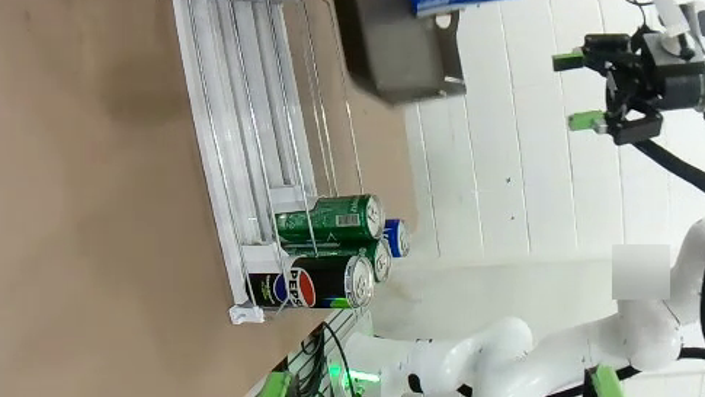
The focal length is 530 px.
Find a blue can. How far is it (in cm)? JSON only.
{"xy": [396, 229], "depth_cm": 66.8}
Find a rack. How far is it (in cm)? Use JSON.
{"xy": [253, 109], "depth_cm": 61.6}
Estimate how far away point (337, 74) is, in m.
0.85
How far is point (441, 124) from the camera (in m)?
2.02
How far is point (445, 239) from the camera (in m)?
2.12
